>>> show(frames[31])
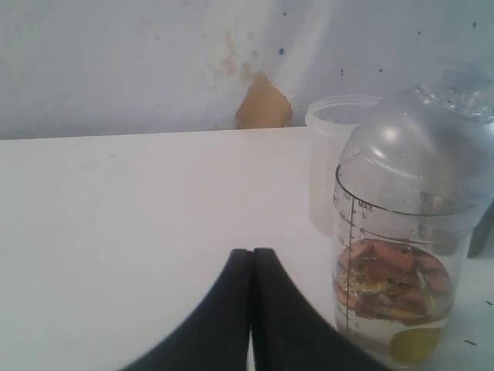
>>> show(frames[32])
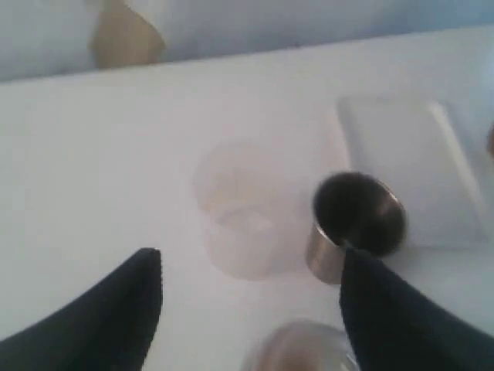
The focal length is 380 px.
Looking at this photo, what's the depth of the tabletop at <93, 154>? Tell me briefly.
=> About 0.538 metres.
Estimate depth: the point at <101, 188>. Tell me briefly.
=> Somewhere near 0.509 metres.
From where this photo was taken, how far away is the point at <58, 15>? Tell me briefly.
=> Depth: 0.505 metres.
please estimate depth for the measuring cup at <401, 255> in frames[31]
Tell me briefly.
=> I'd estimate 0.240 metres.
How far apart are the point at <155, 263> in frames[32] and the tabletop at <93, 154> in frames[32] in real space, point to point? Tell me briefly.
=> Straight line: 0.472 metres.
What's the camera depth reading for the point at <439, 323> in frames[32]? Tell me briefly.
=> Its depth is about 0.077 metres.
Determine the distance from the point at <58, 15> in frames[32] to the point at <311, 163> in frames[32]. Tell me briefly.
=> Around 0.396 metres, point to point.
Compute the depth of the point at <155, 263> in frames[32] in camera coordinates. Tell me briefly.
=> 0.108 metres.
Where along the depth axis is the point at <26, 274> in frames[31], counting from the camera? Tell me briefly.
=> The camera is 0.398 metres from the point at <26, 274> in frames[31].
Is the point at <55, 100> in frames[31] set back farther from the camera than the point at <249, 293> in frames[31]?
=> Yes.
